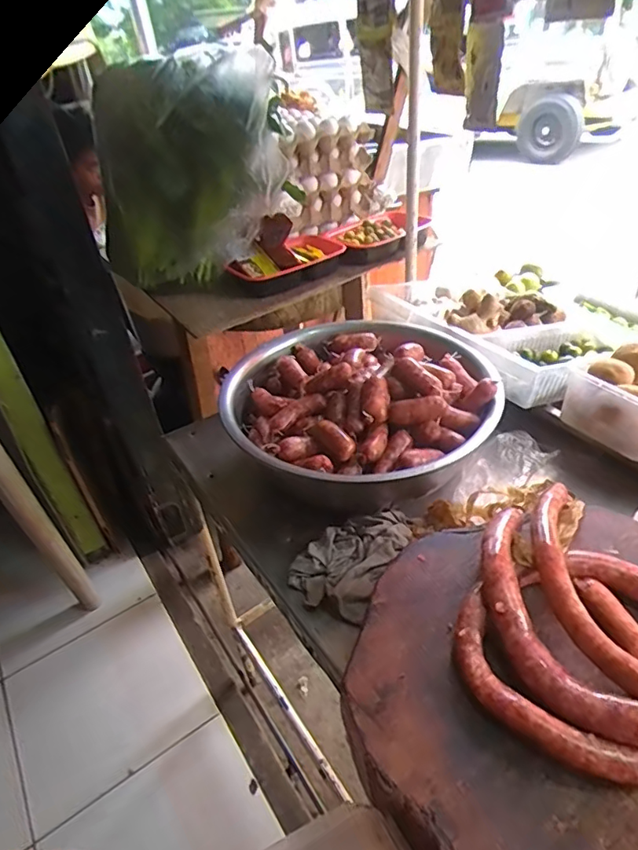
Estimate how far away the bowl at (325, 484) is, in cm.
73.8
